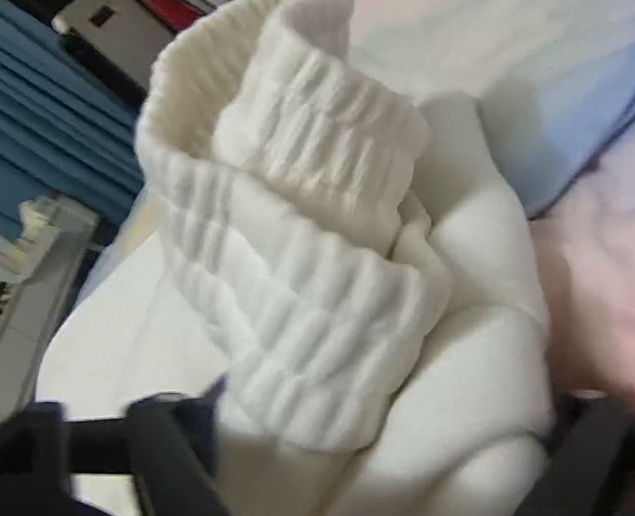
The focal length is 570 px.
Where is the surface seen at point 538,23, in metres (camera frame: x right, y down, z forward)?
(0.098, -0.106, 0.227)

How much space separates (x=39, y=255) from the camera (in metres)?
1.748

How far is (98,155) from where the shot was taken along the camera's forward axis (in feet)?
6.319

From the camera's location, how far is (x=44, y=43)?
1.694 meters

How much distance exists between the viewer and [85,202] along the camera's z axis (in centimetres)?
203.5

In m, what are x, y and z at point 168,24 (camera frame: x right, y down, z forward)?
(-0.379, -0.573, 1.294)

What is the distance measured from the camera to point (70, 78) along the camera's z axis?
1732 millimetres

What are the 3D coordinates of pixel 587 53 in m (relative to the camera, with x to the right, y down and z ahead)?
(0.104, -0.080, 0.194)

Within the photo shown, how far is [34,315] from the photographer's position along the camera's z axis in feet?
5.380

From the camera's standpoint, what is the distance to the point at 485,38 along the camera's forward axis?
25.4 cm

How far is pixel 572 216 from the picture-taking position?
0.174 metres

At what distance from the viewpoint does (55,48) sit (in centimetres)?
171.4
